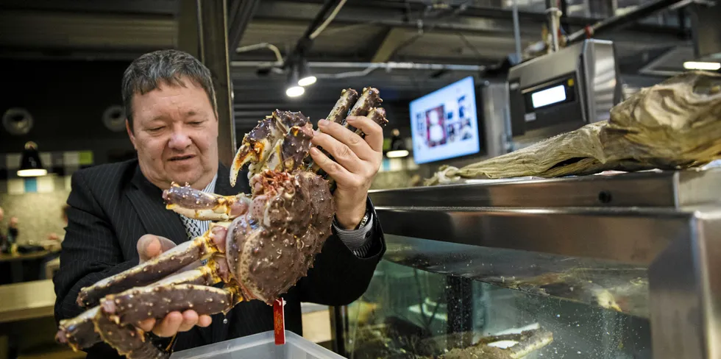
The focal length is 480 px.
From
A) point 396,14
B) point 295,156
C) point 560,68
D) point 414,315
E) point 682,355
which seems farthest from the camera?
point 396,14

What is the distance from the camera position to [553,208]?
0.75 metres

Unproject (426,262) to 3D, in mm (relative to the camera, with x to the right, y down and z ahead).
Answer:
(165, 209, 1199)

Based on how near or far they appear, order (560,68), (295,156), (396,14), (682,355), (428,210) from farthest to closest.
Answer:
(396,14) → (560,68) → (428,210) → (295,156) → (682,355)

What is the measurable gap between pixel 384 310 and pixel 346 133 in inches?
29.8

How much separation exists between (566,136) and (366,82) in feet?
26.2

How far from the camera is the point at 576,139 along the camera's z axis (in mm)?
816

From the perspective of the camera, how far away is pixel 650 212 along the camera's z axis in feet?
1.98

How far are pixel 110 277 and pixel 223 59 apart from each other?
149cm

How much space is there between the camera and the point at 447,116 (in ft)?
15.0

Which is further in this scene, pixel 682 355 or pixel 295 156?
pixel 295 156

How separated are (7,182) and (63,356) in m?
5.75

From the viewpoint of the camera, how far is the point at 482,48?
7.99 metres

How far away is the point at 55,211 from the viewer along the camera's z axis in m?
7.66

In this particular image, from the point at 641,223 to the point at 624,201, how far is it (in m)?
0.04

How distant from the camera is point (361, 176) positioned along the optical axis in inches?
38.1

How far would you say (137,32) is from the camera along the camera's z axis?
19.7 ft

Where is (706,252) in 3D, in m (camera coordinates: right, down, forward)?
(0.40, 0.08, 0.55)

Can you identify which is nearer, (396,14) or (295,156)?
(295,156)

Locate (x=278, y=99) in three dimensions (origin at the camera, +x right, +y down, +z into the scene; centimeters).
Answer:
(-145, -141, 843)

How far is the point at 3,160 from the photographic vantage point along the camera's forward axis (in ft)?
23.9

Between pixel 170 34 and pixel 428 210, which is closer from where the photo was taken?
pixel 428 210

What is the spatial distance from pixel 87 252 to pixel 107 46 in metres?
6.29
